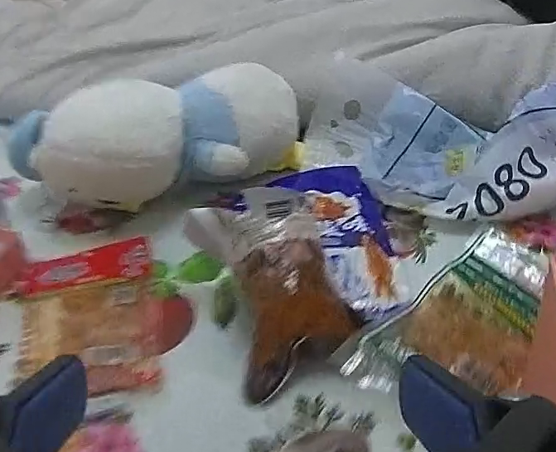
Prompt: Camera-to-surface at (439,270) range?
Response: 439mm.

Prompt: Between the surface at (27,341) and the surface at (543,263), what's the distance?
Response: 373mm.

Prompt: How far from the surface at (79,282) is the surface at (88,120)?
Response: 131mm.

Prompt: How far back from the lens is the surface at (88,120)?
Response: 475mm.

